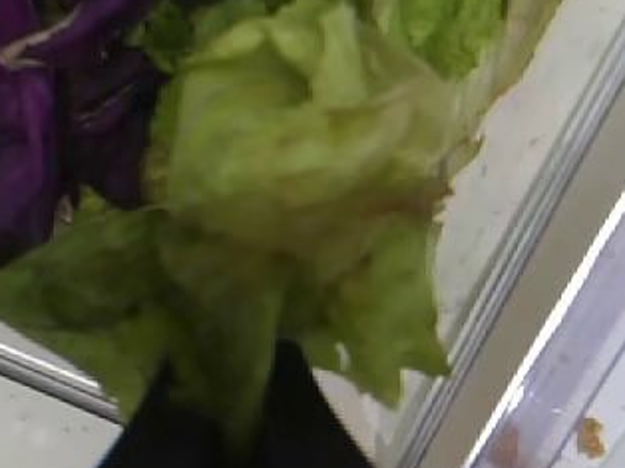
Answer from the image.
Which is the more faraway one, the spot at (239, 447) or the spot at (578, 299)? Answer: The spot at (578, 299).
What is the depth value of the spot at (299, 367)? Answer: 4.3 in.
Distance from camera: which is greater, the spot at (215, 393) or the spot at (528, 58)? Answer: The spot at (528, 58).
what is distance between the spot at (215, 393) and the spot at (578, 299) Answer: 6.2 in.
